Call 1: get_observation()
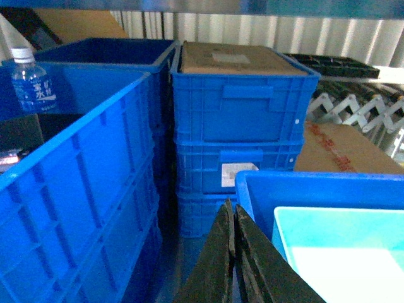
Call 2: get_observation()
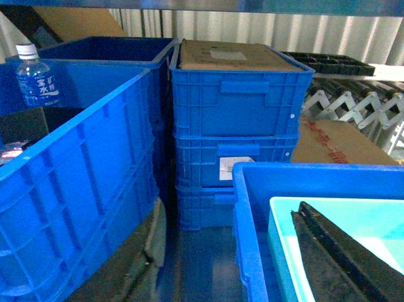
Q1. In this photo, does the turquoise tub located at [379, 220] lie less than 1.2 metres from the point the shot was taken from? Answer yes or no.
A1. Yes.

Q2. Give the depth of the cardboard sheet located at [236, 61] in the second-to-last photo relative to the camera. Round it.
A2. 0.66 metres.

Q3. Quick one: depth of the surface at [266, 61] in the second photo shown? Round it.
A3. 0.66 metres.

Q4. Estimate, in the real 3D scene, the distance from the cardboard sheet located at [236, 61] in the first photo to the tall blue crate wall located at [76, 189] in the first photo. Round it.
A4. 0.52 metres.

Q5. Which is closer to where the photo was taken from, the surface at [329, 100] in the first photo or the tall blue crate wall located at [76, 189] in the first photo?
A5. The tall blue crate wall located at [76, 189] in the first photo.

